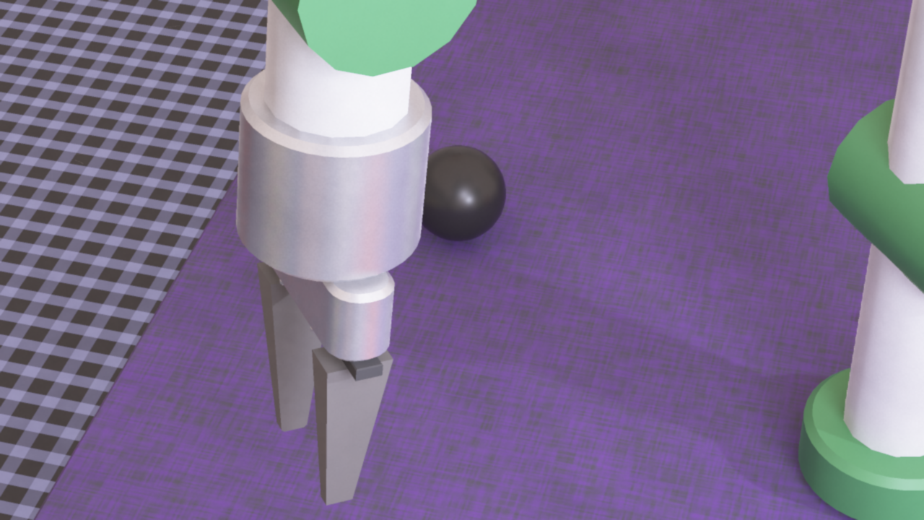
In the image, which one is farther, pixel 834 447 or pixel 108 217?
pixel 108 217

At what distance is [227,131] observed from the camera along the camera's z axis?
8.775ft

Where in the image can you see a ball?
(462, 193)

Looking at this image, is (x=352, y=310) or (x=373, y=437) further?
(x=373, y=437)

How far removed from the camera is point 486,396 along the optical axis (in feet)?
3.93

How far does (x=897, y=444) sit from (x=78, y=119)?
1.75 meters

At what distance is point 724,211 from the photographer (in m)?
1.33

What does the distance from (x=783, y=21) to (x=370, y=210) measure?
724mm

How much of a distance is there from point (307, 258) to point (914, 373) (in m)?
0.37

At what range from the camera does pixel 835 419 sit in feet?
3.73

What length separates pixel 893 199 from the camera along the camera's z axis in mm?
1021

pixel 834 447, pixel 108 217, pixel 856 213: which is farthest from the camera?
pixel 108 217

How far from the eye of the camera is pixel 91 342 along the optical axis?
2366 mm

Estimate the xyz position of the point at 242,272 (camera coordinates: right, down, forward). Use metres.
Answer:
(-0.128, 0.007, 1.279)

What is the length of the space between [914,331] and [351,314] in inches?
13.24

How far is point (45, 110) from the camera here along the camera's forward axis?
2.71 metres

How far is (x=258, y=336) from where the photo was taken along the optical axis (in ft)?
4.05

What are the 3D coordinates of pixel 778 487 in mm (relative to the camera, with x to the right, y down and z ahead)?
(166, 119, 1145)
